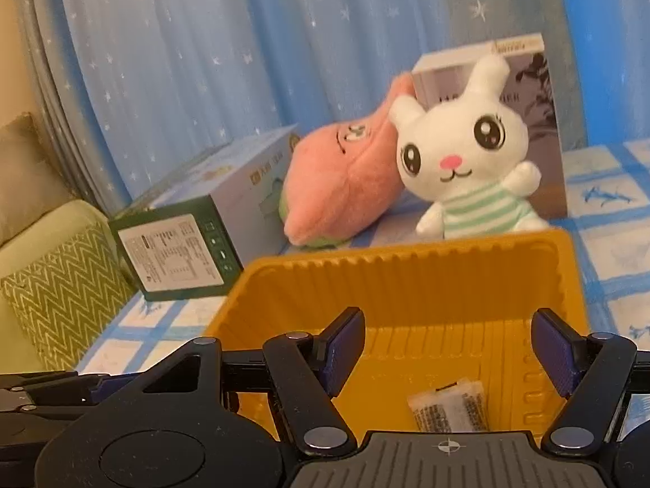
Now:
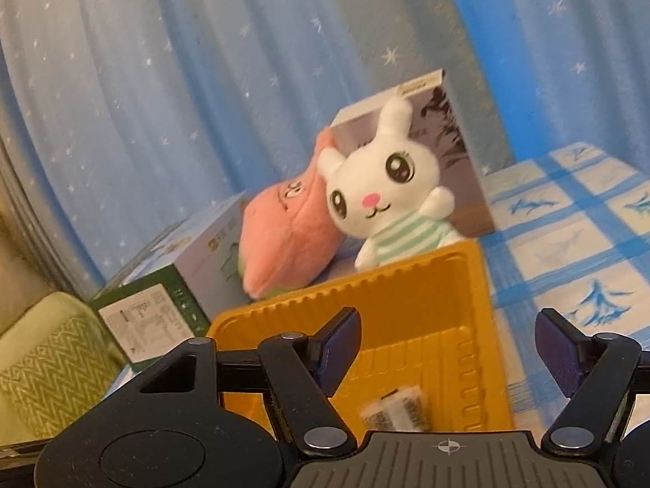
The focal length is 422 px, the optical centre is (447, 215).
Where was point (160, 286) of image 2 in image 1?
[190, 217]
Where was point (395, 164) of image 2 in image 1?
[484, 128]
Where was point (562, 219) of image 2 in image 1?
[639, 219]
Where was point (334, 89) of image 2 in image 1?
[408, 32]
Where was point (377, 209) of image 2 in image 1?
[455, 173]
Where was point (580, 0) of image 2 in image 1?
out of view
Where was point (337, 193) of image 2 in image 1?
[411, 148]
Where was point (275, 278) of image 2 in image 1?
[321, 227]
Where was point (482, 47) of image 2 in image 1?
[575, 19]
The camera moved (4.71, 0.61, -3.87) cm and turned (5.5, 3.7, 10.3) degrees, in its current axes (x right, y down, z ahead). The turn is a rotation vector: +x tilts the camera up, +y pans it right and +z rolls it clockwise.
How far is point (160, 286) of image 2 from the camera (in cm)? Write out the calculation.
In image 1: (190, 217)
Lens distortion: too large to triangulate
Depth by eye ≈ 41.6 cm
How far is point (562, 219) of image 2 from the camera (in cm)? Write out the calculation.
In image 1: (639, 219)
Lens distortion: too large to triangulate
Depth by eye ≈ 45.4 cm
